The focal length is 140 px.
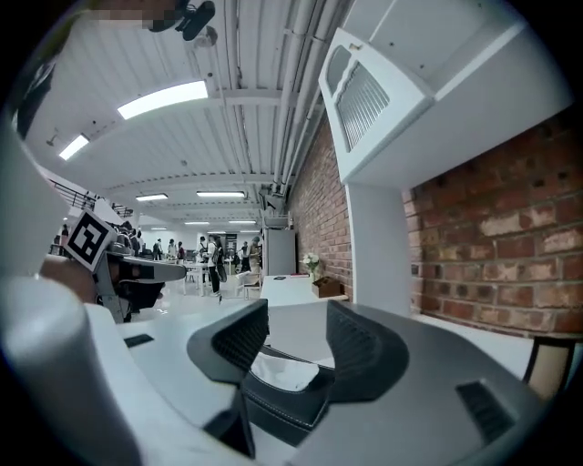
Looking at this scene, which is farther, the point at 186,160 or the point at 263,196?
the point at 263,196

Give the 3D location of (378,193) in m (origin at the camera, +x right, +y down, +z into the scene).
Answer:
(0.265, -0.126, 0.385)

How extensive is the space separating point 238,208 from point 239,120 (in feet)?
8.699

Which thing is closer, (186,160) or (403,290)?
(403,290)

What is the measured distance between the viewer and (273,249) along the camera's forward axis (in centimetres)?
230.5

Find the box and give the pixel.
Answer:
(282, 400)

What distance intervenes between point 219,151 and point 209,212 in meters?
2.259

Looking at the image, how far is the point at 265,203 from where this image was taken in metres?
3.665

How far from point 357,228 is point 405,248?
20.6 centimetres

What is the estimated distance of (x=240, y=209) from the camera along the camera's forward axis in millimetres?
3889

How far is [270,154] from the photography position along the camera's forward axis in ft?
7.664

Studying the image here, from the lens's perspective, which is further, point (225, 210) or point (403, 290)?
point (225, 210)

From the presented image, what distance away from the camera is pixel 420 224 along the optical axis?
391mm

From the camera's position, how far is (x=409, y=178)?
319mm

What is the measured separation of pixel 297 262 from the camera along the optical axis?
2446 mm

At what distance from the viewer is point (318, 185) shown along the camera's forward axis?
1425 mm

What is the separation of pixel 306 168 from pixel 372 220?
177.7 centimetres

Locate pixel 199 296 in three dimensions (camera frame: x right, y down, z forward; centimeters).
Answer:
(-220.2, 146.9, 265.8)
